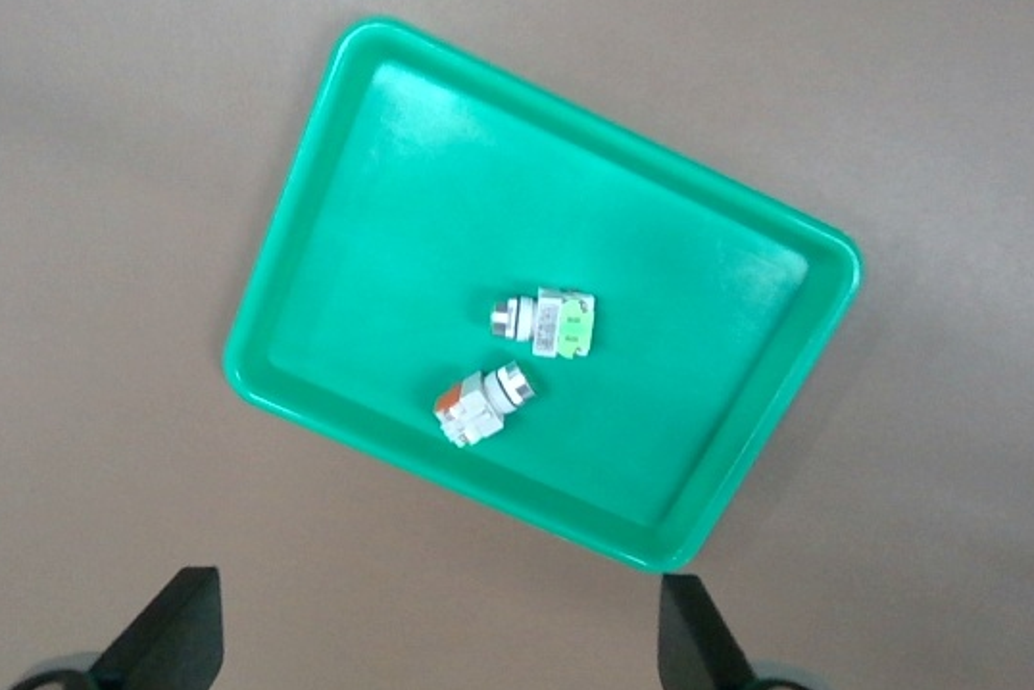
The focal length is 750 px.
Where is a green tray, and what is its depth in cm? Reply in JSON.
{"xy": [450, 189], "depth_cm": 46.1}
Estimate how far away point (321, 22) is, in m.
0.435
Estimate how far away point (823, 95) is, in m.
0.436
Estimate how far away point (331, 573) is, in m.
0.546
